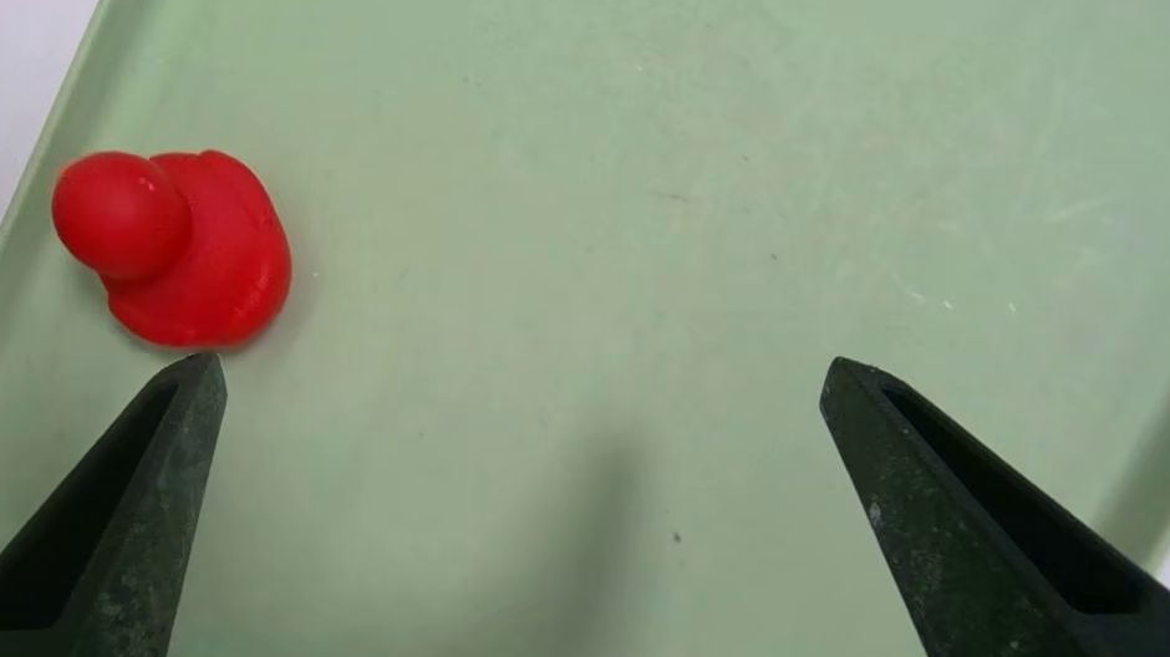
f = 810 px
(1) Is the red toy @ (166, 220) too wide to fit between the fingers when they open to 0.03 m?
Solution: Yes.
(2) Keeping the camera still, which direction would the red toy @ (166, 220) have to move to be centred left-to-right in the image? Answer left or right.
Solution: right
